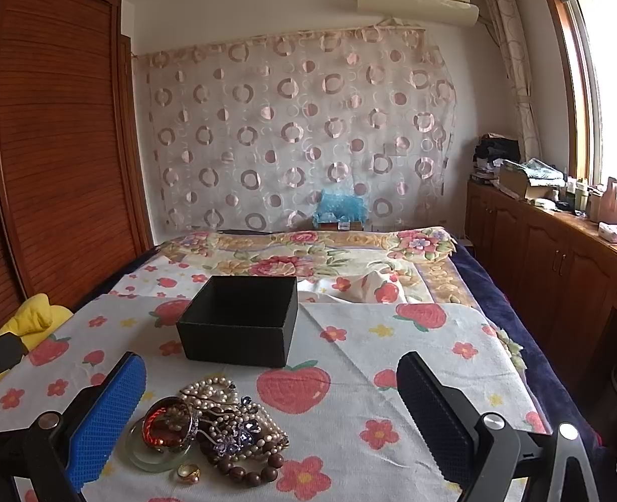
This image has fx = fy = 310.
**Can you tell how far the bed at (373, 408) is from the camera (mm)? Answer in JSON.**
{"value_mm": 274}

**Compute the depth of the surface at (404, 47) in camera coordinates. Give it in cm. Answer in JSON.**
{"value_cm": 176.2}

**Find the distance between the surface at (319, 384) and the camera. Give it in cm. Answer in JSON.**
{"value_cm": 31.0}

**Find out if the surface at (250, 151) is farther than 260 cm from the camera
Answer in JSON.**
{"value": false}

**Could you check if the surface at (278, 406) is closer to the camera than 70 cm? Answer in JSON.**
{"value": true}

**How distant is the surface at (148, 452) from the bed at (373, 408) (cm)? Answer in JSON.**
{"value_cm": 22.3}

